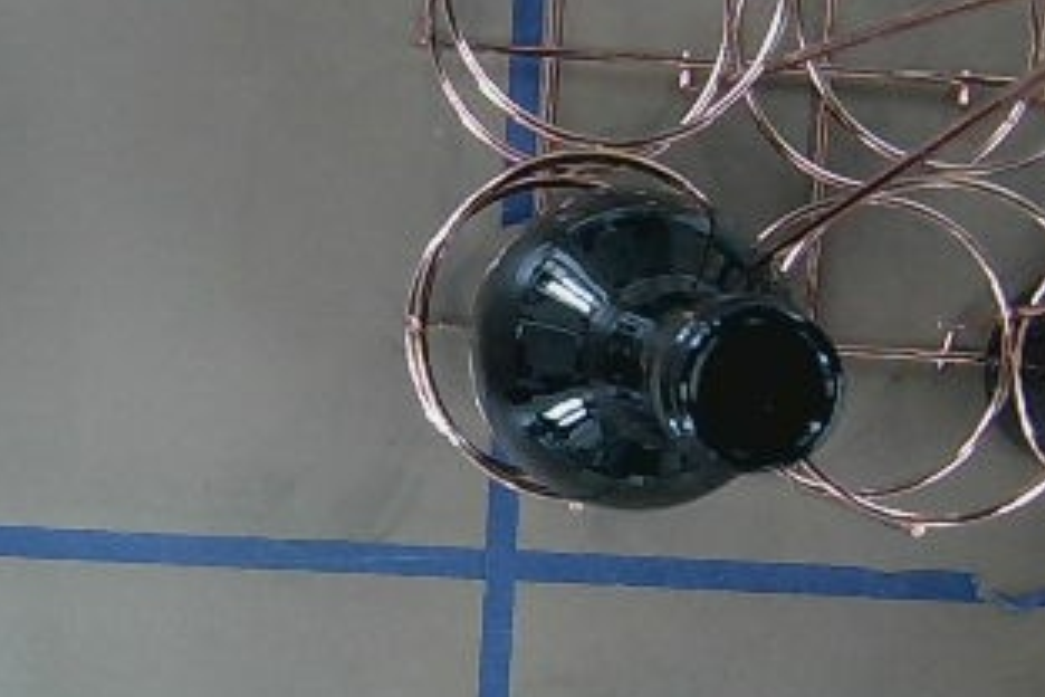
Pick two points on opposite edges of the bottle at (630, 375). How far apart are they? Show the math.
Physical size ≈ 6.6 cm
Endpoints: (533, 473), (750, 255)
Size in pixels = √((750 - 533)² + (473 - 255)²) = 308 px
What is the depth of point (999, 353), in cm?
48.1
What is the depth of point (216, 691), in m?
0.496
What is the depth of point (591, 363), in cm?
31.2
